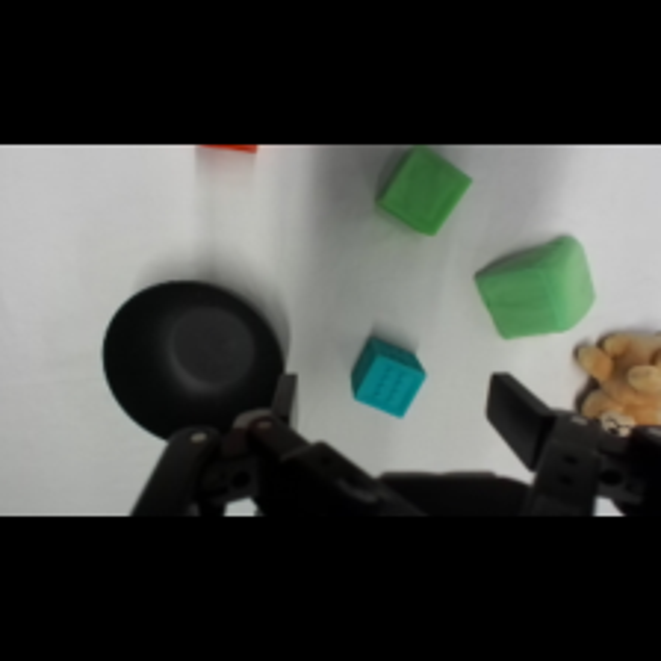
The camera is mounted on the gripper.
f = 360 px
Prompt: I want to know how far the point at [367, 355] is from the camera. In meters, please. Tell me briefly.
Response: About 0.371 meters from the camera.

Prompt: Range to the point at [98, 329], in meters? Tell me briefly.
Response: The camera is 0.391 meters from the point at [98, 329].

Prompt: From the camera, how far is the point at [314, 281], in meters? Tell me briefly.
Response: Depth: 0.374 meters.

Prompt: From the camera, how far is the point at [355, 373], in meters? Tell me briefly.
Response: The point at [355, 373] sits about 0.387 meters away.

